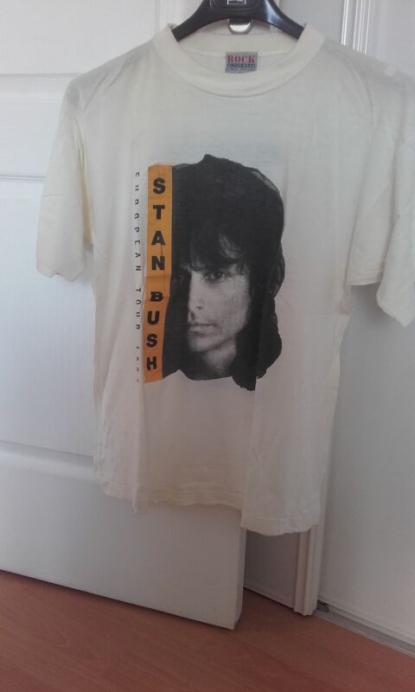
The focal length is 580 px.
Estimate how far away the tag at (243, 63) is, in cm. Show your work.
Opposite edges: (225, 62), (257, 62)
Physical size: about 4.2 cm
Size in pixels = 257 - 225 = 32 px
Distance = focal length * physical size / size in pixels = 580 * 4.2 / 32 = 76.1 cm
